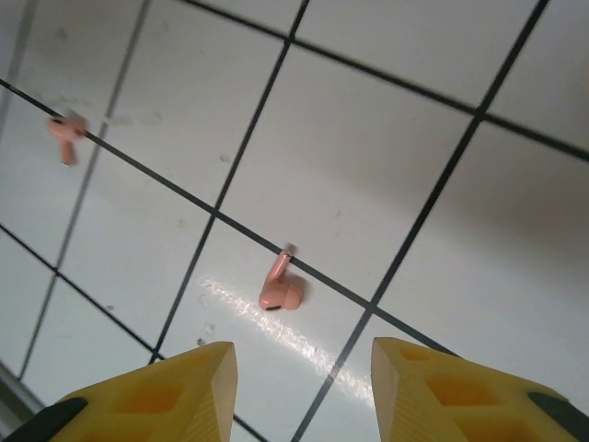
Give the end-effector-frame move to the tile located at (348, 152), all three parts. Answer: right by 2.4 centimeters / up by 2.5 centimeters / forward by 10.7 centimeters
In this picture, how far from the camera is the pink earbud located at (277, 295)? Answer: roughly 18.2 centimeters
Which way should I jog the tool to line it up with the pink earbud located at (277, 295), left or right? Answer: left
